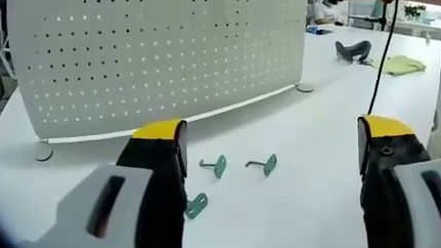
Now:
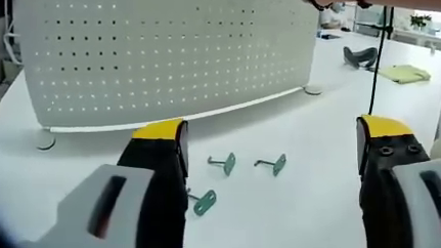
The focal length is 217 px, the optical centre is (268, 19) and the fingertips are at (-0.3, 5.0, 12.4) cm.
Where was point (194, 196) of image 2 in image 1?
[186, 199]
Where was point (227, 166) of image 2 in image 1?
[218, 168]
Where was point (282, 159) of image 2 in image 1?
[273, 159]
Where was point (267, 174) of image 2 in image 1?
[258, 175]
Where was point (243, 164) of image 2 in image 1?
[233, 166]
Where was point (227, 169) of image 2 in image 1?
[218, 172]
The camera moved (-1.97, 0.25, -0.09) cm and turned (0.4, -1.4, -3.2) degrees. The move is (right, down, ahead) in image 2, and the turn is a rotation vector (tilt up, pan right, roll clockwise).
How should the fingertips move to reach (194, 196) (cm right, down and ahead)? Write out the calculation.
In image 1: (186, 199)
Lens distortion: too large to triangulate
Depth ≈ 20.5 cm
Right of the camera ≈ -9.9 cm
Down from the camera ≈ 23.7 cm
Offset = (right, down, depth) - fingertips = (-9.9, 23.7, 20.5) - (-0.3, 5.0, 12.4) = (-9.6, 18.7, 8.1) cm
Between the fingers? no
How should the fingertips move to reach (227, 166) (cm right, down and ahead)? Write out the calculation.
In image 1: (218, 168)
Lens distortion: too large to triangulate
Depth ≈ 26.5 cm
Right of the camera ≈ -6.1 cm
Down from the camera ≈ 21.9 cm
Offset = (right, down, depth) - fingertips = (-6.1, 21.9, 26.5) - (-0.3, 5.0, 12.4) = (-5.8, 16.9, 14.1) cm
Between the fingers? no
